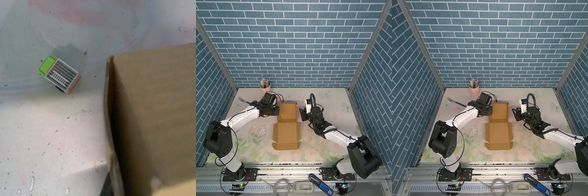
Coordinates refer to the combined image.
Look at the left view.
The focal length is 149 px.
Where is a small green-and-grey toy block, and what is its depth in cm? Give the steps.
Pixel: (59, 74)
Edges: (52, 83), (66, 64)
Span in the image = √((66 - 52)² + (83 - 64)²) = 24 px
Physical span ≈ 2.6 cm
Distance from the camera = focal length · physical span / span in the image = 149 · 2.6 / 24 = 16.1 cm
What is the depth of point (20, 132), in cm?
19.6
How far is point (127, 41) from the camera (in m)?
0.231
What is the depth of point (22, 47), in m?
0.205
